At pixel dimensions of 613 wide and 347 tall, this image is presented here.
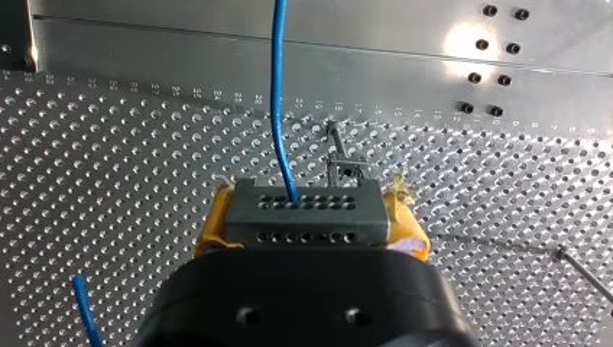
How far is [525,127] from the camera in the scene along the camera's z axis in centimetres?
45.7

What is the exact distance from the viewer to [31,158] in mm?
463

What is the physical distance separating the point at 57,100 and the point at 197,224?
19.0cm

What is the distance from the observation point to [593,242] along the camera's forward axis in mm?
508

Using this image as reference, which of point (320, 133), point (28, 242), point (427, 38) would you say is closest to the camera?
point (427, 38)

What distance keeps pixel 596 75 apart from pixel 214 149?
395 mm

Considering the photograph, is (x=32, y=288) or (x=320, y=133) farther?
(x=32, y=288)

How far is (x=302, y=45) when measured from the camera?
16.66 inches

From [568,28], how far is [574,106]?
0.079 m

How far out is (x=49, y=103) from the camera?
0.441 metres

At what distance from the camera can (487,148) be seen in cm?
46.5

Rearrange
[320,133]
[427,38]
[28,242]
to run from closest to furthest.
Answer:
1. [427,38]
2. [320,133]
3. [28,242]

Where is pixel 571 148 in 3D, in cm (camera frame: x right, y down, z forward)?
(28.1, -4.0, 46.6)

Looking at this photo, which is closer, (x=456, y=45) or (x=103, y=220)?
(x=456, y=45)

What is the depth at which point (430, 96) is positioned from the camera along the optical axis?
443 mm

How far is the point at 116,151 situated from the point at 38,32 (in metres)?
0.131

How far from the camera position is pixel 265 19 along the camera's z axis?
1.357 feet

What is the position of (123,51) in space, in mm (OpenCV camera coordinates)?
(-179, -130, 423)

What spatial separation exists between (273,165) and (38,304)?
34.1cm

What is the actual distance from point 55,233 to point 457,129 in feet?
1.505

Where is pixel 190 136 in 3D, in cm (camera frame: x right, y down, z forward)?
(-12.4, -5.1, 45.6)

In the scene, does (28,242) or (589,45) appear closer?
(589,45)

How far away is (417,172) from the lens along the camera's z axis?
0.474 m
